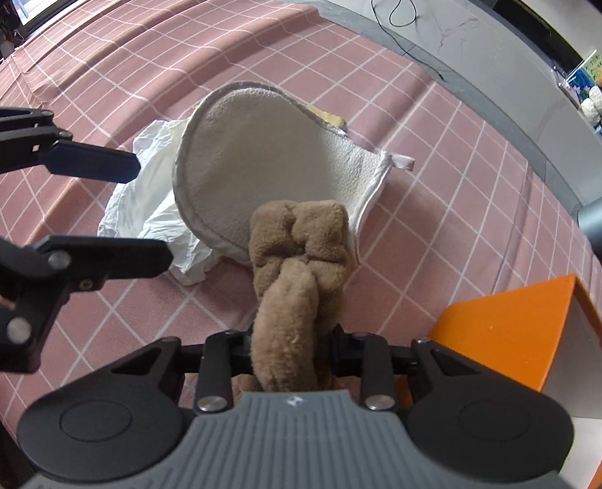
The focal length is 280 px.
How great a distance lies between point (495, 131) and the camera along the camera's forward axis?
0.231 m

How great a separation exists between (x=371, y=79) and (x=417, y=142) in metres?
0.075

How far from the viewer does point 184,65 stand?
19.3 centimetres

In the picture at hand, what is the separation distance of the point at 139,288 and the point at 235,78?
0.175 metres

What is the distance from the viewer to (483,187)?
20.0cm

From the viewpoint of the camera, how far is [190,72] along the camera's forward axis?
0.196m

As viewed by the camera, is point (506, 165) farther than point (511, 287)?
Yes

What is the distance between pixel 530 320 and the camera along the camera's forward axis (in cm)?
10.3

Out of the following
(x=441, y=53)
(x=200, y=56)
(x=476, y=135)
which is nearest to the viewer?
(x=200, y=56)

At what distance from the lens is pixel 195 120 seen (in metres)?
0.115

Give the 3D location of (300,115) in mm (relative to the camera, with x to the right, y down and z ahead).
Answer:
(0, -71, 146)

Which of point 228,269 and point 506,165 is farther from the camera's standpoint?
point 506,165

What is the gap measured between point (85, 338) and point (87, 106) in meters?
0.190

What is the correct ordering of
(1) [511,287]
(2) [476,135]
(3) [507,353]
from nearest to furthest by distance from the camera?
1. (3) [507,353]
2. (1) [511,287]
3. (2) [476,135]

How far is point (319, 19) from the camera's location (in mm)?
251

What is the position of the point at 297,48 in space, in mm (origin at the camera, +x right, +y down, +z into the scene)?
(-3, -185, 225)

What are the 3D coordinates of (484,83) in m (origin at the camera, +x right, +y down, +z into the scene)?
(0.765, -0.678, 0.870)

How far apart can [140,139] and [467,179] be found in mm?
246

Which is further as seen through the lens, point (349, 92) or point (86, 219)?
point (349, 92)

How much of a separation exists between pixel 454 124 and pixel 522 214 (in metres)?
0.103

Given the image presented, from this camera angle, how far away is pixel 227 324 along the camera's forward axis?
0.469 feet

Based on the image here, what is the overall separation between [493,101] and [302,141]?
1.252 meters

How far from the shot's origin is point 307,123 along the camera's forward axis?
148mm
